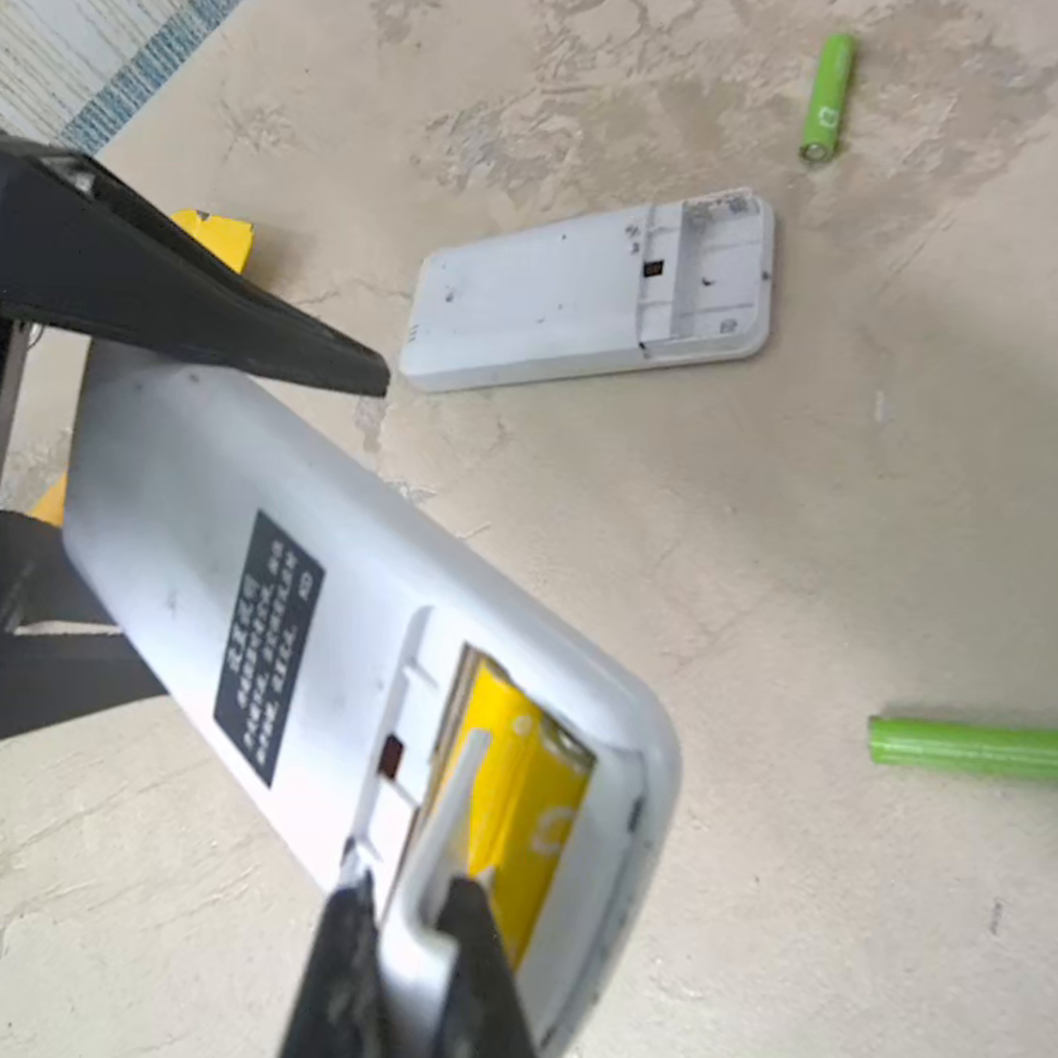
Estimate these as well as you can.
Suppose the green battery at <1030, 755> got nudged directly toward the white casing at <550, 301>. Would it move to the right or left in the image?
left
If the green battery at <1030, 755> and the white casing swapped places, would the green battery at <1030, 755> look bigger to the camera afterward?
no
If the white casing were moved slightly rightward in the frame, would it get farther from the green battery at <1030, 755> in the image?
no
